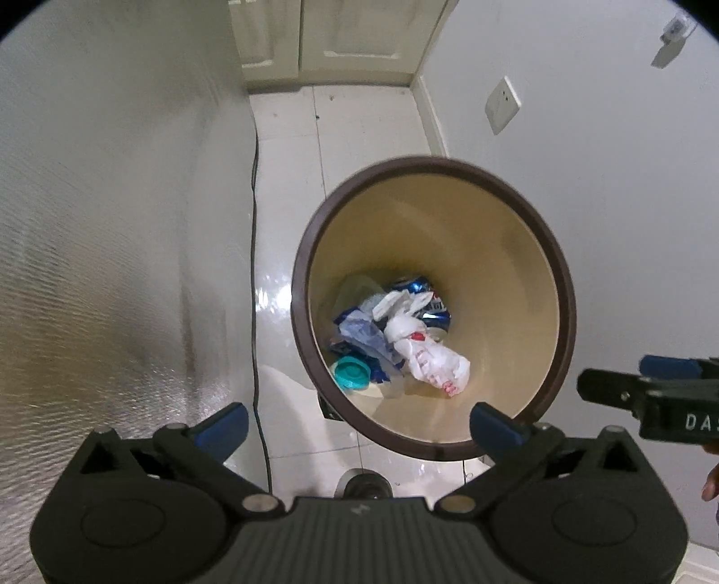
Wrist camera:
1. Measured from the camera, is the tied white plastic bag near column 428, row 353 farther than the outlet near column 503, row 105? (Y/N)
N
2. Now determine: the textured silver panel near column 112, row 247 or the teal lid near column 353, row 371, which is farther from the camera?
teal lid
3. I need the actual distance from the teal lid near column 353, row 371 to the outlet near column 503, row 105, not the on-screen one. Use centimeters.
57.8
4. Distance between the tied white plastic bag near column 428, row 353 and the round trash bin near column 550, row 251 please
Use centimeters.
19.3
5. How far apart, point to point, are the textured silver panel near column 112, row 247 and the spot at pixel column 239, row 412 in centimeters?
16.3
